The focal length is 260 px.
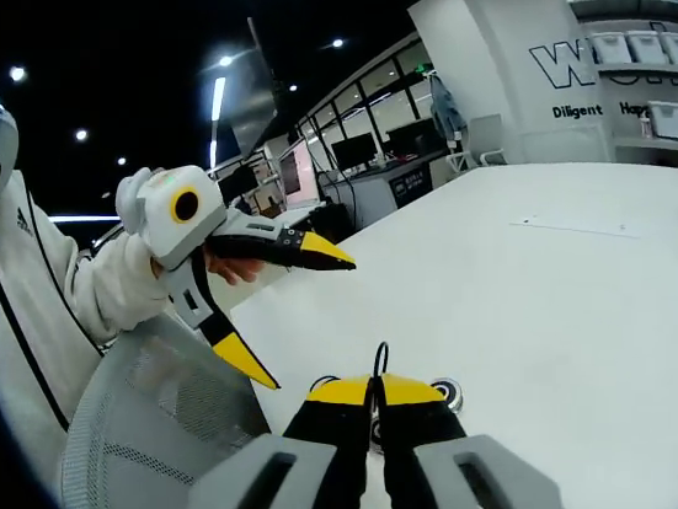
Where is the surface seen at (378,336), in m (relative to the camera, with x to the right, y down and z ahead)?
(0.053, 0.114, 0.346)

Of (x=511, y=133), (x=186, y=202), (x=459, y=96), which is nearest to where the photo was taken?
(x=186, y=202)

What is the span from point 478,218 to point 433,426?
60.2 centimetres

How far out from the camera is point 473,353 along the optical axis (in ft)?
0.81

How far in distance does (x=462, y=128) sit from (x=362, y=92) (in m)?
2.50

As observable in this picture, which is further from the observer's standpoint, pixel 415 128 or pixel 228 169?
pixel 228 169

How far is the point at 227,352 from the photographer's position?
17.8 centimetres

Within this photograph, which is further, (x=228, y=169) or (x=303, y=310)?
(x=228, y=169)

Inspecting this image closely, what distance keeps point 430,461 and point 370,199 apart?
247.9cm

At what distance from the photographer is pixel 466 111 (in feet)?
6.68

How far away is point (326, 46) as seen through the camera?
2.80 meters

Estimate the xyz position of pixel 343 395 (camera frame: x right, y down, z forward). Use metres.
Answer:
(0.001, 0.050, 0.084)

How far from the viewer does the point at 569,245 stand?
1.018 feet

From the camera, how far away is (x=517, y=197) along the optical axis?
57.5cm

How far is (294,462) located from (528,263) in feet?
1.37

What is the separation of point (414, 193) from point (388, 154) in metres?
0.73

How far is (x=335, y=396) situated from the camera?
3.27 inches

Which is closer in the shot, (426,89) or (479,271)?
(479,271)

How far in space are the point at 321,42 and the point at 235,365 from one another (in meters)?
3.88

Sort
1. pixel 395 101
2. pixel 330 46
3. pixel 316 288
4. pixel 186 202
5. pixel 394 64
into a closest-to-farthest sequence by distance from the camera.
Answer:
pixel 186 202, pixel 316 288, pixel 330 46, pixel 394 64, pixel 395 101

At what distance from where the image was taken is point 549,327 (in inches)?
8.48

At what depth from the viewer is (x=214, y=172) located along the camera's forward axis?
531.2cm

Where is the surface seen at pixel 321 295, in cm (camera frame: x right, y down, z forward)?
(-3.6, 8.4, 52.6)
